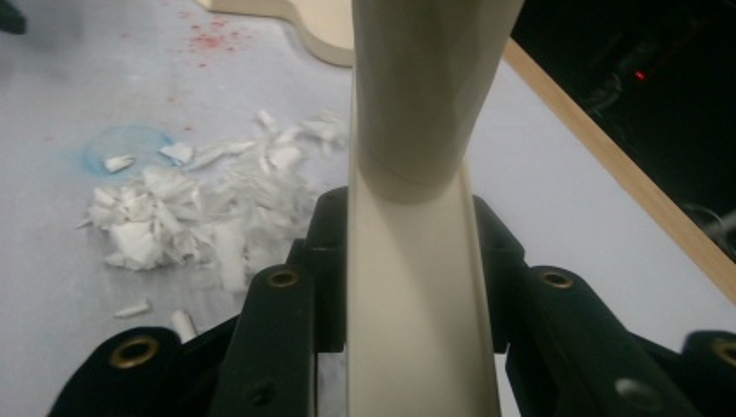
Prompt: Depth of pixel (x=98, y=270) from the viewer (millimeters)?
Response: 173 millimeters.

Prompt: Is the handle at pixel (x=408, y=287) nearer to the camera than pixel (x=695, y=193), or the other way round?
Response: The handle at pixel (x=408, y=287).

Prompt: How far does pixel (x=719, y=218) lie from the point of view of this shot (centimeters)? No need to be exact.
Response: 129 centimeters.

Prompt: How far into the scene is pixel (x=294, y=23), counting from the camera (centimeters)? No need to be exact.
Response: 34 centimeters.

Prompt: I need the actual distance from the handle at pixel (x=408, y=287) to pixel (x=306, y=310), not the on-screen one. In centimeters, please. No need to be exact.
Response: 2 centimeters.

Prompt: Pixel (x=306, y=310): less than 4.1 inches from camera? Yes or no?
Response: Yes.

